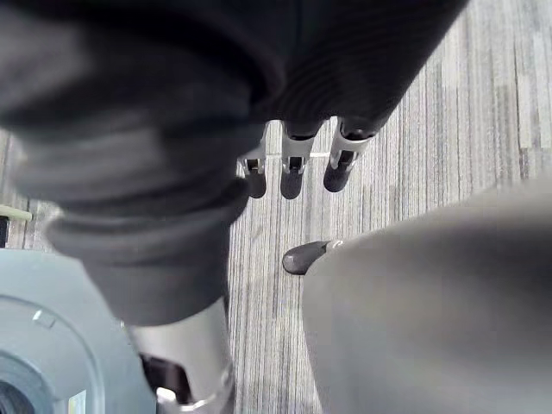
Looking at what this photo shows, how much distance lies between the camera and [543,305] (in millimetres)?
80

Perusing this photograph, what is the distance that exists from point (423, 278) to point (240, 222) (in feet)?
1.861

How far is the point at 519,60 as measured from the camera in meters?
0.568

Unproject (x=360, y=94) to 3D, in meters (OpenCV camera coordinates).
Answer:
(0.028, -0.038, 0.081)

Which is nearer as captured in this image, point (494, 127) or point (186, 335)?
point (186, 335)

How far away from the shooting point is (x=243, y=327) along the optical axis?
1.983ft

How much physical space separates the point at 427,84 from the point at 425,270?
68.7 centimetres

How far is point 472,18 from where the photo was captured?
0.589m

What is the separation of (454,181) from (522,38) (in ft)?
1.210

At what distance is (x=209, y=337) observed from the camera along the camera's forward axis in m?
0.072

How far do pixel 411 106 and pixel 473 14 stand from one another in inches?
10.33

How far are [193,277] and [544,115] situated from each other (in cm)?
82.2

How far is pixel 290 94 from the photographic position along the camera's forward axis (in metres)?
0.074

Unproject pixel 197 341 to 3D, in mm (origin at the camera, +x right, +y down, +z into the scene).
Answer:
(-19, 33, 70)

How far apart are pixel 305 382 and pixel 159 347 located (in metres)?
0.613

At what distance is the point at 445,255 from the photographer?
0.074 metres

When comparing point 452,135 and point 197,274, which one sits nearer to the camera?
point 197,274

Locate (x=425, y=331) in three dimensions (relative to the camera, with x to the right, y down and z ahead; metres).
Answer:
(0.040, 0.029, 0.066)

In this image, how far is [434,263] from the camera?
74mm

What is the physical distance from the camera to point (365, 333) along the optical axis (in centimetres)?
7.8

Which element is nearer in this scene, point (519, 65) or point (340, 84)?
point (340, 84)
